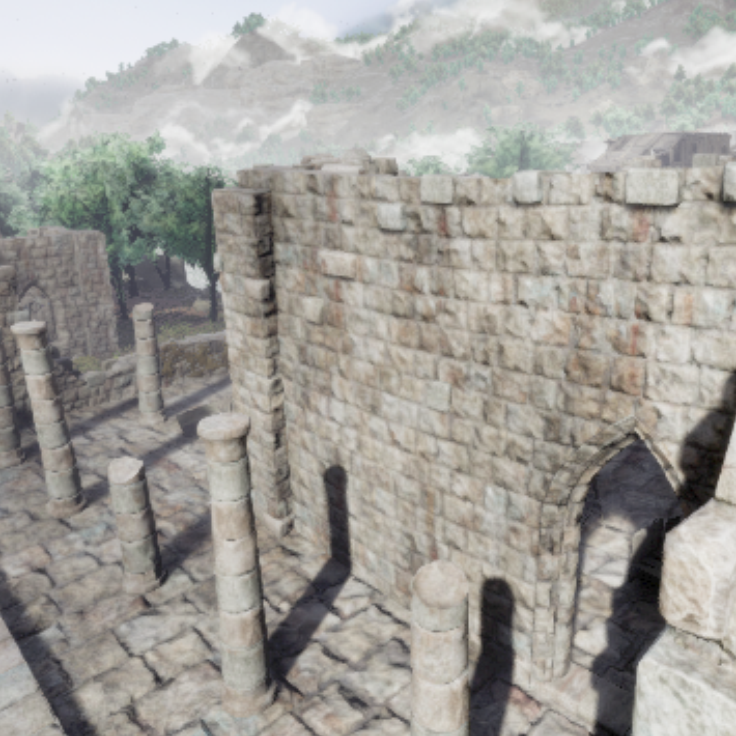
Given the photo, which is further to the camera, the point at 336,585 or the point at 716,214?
the point at 336,585

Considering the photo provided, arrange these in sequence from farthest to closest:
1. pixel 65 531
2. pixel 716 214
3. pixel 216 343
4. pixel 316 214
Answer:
pixel 216 343 > pixel 65 531 > pixel 316 214 > pixel 716 214

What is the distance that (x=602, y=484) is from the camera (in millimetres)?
14467

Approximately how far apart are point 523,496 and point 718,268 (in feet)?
12.8

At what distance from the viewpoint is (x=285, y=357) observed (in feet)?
39.5

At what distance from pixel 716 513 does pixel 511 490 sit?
257 inches

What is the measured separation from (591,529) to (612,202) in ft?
26.1

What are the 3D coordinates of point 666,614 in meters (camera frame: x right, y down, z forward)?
(1.11, 0.90, 2.44)

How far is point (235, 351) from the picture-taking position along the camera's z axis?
41.6 feet

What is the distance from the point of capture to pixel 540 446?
27.3ft

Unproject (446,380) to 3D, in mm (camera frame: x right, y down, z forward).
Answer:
(1135, 152, 9290)

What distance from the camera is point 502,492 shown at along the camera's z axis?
29.5 ft

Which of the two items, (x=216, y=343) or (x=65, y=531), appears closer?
(x=65, y=531)

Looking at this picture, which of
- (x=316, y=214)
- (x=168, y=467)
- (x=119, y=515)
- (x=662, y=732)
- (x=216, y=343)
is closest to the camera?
(x=662, y=732)

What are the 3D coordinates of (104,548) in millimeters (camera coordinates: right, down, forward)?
(-4836, 3302, 13073)

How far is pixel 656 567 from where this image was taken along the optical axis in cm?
1106

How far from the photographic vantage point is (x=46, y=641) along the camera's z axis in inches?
422

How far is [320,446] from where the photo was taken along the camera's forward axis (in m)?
11.9

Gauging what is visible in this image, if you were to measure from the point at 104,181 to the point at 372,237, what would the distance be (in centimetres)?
3610

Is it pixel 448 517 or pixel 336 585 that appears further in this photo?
pixel 336 585

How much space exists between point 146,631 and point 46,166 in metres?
46.9

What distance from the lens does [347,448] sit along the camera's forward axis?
11.3 m

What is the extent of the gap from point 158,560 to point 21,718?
3226 mm
